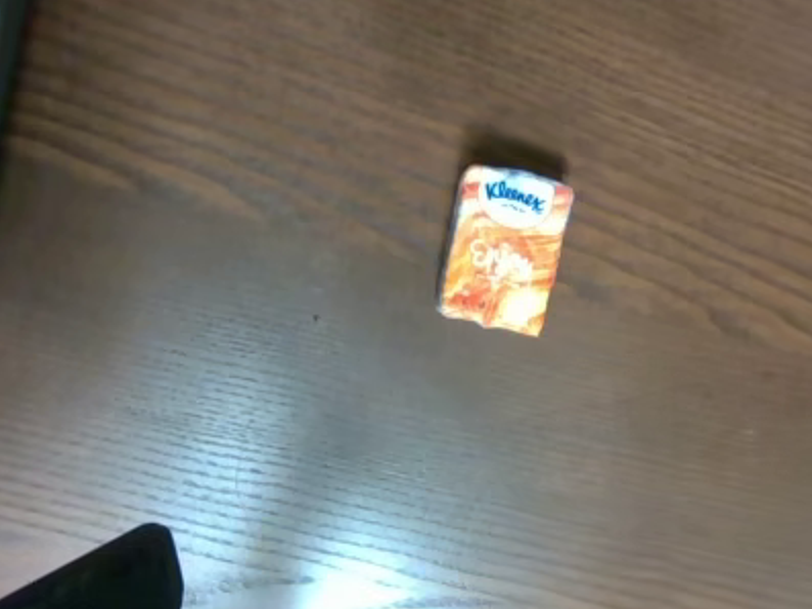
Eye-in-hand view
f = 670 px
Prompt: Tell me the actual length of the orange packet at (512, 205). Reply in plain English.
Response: Approximately 7.5 cm.

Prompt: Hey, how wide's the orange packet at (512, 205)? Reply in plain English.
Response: It's about 5.2 cm across.

